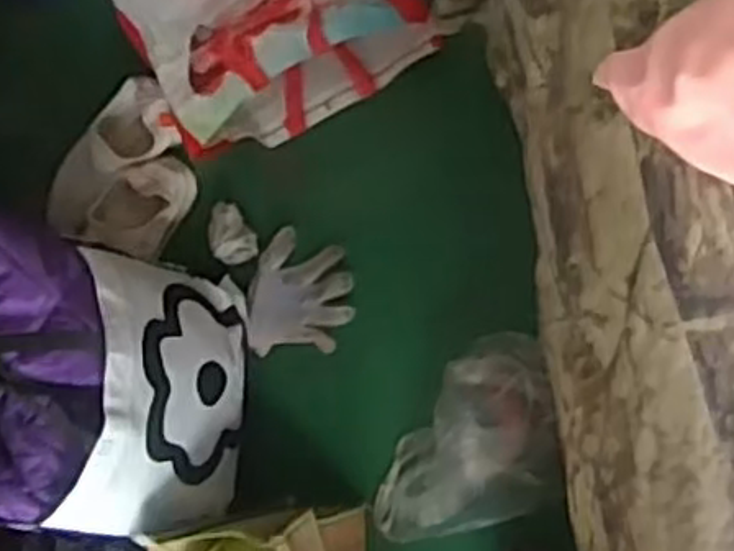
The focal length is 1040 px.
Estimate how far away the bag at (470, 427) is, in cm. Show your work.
Edges: (479, 339), (479, 530)
Real span ≈ 25.7 cm
Span in the image = 530 − 339 = 191 px
Distance = focal length × real span ÷ span in the image = 1040 × 25.7 ÷ 191 = 139.9 cm
